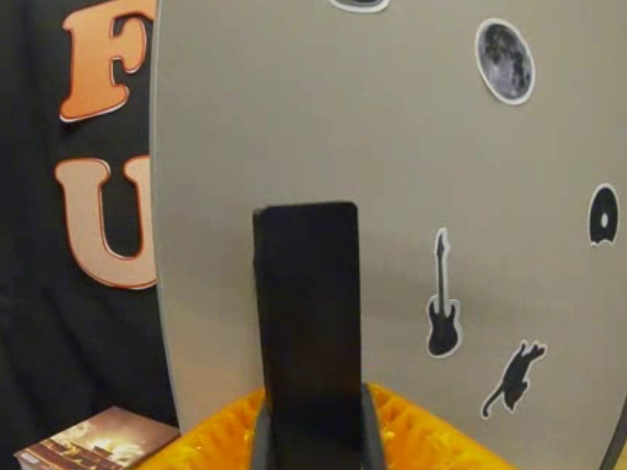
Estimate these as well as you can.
Q1. Need depth of pixel <285, 109> from the camera.
A1. About 6.4 inches

Q2. Please report the distance between the lens and the shoe cabinet door seen at <387, 129>.
A2. About 7.2 inches

Q3. Could you figure out which of the booklet seen at <93, 449> and pixel <38, 326> is farther away?
A3. Pixel <38, 326>

Q4. Which of the dark upright handle seen at <309, 360> and pixel <432, 143> is at the front, depth-wise?
A4. The dark upright handle seen at <309, 360>

